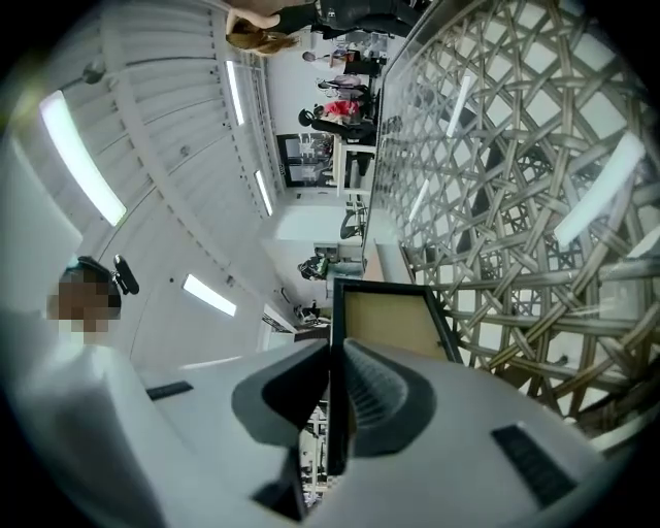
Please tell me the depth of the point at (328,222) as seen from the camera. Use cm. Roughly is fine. I'd estimate 407 cm.
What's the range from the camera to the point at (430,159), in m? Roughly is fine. It's roughly 0.17 m from the lens.
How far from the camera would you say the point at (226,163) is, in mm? Somewhere near 2264 mm.
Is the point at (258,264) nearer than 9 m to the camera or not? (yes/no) yes
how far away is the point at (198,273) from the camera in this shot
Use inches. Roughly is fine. Estimated at 77 in.
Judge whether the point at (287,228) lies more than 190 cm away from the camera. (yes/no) yes
